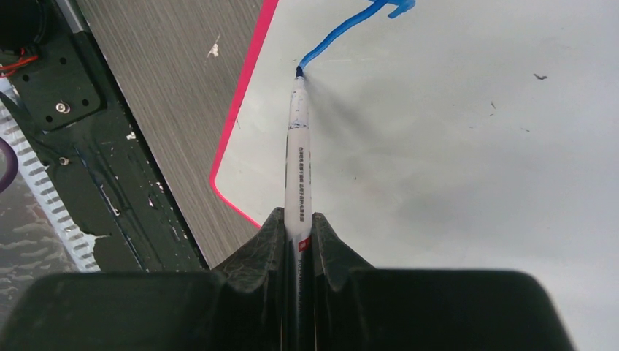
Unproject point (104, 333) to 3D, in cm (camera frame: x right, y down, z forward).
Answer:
(-2.0, 1.5, 3.1)

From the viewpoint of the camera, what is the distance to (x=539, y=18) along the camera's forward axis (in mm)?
93

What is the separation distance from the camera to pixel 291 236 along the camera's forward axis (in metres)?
0.111

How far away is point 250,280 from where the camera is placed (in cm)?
7.0

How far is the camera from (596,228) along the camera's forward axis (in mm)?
133

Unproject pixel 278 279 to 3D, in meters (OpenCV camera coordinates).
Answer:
(-0.008, 0.029, 0.091)

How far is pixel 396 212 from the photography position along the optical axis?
0.195 metres

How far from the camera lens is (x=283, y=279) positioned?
0.104 meters

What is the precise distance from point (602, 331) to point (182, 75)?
35.5 cm

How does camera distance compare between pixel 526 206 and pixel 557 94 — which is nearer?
pixel 557 94

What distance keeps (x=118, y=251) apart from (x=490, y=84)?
0.362 m

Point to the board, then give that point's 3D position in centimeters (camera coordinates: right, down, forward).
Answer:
[467,146], at (7.1, -1.4, 13.8)

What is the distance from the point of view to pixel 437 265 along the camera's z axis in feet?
0.687

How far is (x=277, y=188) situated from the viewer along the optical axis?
0.246 metres

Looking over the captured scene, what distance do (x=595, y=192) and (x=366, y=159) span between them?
0.098 m

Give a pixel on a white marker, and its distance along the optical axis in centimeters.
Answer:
(298,153), 12.5 centimeters

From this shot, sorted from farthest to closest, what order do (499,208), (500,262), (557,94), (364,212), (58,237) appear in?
1. (58,237)
2. (364,212)
3. (500,262)
4. (499,208)
5. (557,94)

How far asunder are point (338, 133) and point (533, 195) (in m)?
0.095

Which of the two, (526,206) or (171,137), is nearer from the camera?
(526,206)
